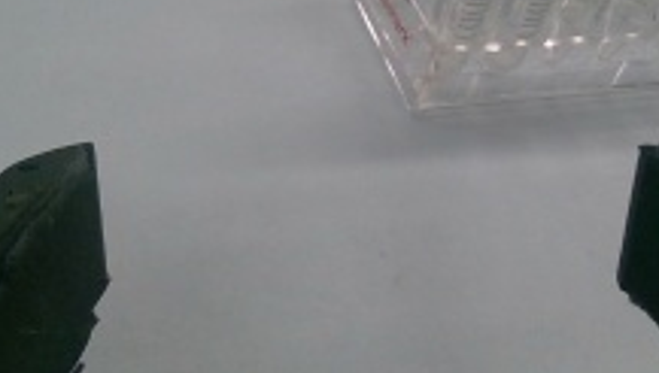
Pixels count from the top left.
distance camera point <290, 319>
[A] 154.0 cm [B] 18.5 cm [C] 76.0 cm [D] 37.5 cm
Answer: [B]
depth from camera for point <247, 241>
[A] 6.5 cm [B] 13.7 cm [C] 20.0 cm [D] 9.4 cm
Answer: [C]
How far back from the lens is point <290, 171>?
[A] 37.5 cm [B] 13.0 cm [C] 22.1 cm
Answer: [C]
